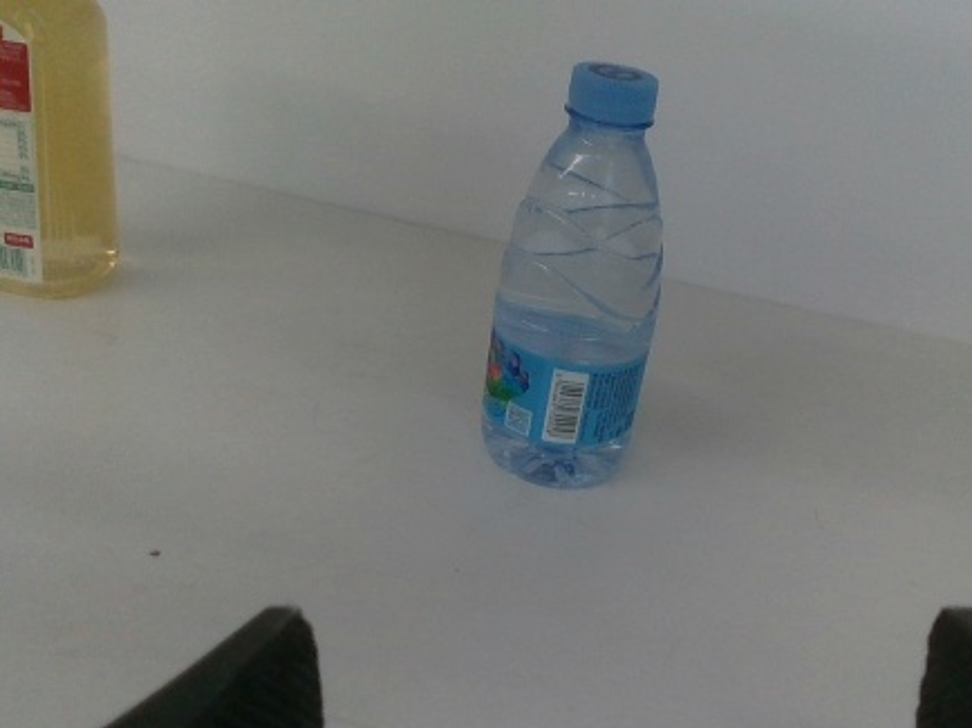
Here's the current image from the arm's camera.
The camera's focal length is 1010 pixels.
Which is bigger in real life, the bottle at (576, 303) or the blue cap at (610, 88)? the bottle
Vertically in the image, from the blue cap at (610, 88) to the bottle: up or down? down
